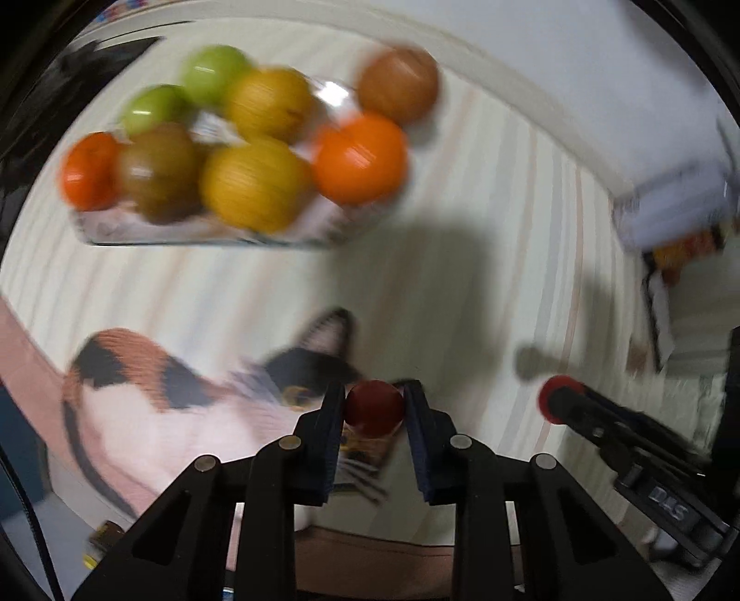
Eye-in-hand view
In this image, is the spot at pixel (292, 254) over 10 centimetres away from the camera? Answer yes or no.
yes
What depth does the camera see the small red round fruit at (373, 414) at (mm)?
107 millimetres
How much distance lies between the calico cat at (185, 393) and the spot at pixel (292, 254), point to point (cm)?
11.8 centimetres
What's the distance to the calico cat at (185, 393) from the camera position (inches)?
6.0 inches
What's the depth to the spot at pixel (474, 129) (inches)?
9.1 inches
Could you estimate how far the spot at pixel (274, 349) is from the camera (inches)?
6.7 inches
